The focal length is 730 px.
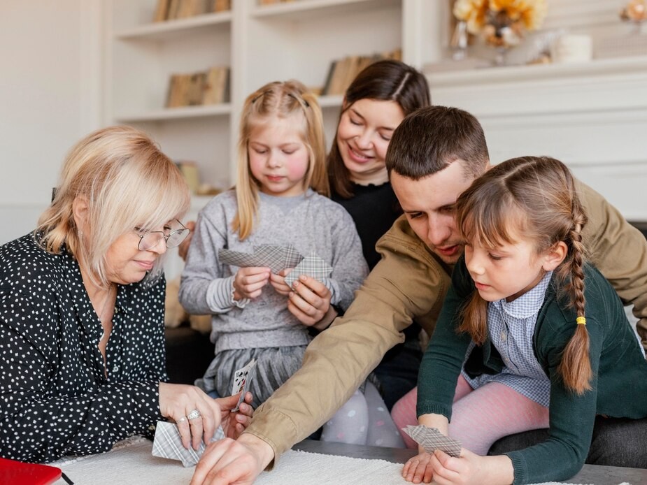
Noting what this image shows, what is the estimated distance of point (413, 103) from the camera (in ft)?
7.51

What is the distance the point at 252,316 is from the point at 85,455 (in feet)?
2.27

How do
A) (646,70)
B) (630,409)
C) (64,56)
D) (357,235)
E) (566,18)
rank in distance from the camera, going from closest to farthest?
(630,409) < (357,235) < (646,70) < (566,18) < (64,56)

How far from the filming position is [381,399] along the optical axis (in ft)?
6.75

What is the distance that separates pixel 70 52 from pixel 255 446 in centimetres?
370

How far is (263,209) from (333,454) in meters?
0.90

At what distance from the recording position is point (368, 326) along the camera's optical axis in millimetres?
1755

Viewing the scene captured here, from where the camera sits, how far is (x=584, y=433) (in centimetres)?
138

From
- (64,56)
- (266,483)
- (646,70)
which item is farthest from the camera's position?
(64,56)

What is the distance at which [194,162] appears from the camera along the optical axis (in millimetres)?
4609

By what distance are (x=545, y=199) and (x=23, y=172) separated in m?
3.62

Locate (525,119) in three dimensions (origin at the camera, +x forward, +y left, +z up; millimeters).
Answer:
(3145, -865, 528)

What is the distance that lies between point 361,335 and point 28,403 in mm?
732

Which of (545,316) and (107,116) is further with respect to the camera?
(107,116)

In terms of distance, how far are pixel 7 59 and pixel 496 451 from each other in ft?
12.0

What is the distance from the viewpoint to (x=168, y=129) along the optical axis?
4805 millimetres

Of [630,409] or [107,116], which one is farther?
[107,116]

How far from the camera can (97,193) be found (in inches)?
62.1

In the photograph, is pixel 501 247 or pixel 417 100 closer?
pixel 501 247

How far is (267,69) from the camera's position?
416 cm

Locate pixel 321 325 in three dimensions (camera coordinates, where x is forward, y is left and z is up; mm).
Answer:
(2070, 6, -233)

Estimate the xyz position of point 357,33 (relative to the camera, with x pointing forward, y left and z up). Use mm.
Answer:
(4074, -186, 1157)

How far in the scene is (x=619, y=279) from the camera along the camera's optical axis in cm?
177
